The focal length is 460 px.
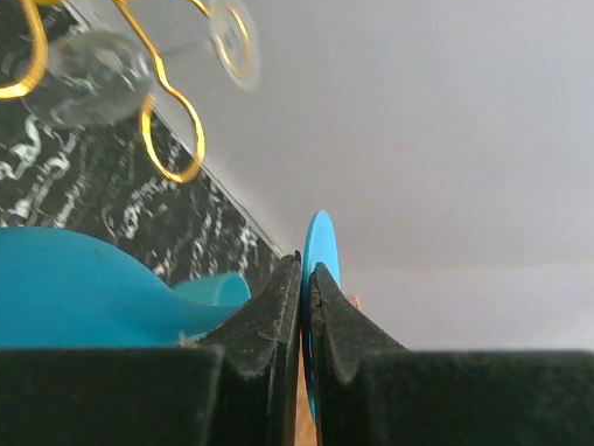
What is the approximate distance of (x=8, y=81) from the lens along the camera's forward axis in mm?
483

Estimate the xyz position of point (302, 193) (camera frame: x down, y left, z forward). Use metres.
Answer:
(-0.059, -0.012, 0.904)

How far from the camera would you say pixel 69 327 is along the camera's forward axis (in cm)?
15.5

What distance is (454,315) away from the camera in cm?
99.6

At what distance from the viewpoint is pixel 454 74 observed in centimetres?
63.1

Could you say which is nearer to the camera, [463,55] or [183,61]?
[463,55]

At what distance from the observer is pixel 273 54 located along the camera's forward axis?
2.090 feet

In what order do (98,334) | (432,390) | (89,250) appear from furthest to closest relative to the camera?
1. (89,250)
2. (98,334)
3. (432,390)

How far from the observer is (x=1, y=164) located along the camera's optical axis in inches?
18.46

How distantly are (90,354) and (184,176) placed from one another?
736mm

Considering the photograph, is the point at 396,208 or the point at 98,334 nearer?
the point at 98,334

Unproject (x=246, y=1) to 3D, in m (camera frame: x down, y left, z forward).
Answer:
(-0.281, 0.064, 0.574)

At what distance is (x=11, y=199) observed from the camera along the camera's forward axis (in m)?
0.475

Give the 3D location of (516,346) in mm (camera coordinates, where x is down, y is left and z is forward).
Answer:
(249, -443, 912)

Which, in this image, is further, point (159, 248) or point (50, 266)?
point (159, 248)

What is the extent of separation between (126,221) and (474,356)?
0.640 meters

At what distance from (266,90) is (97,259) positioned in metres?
0.559

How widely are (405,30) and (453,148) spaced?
9.47 inches

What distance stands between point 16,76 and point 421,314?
87.0 cm

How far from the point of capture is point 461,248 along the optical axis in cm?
98.5

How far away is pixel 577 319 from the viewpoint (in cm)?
89.4

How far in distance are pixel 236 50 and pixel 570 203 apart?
751mm

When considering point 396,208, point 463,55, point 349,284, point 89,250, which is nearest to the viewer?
point 89,250
